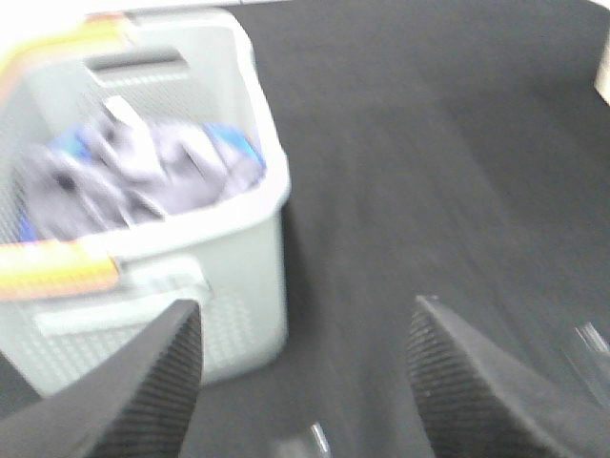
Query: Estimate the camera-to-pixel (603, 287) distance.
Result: 0.494m
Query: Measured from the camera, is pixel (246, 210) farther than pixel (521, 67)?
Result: no
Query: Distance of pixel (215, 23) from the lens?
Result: 0.556m
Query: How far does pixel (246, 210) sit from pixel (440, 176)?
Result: 0.401m
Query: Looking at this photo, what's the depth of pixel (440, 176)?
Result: 0.641m
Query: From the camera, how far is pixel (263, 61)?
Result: 0.931m
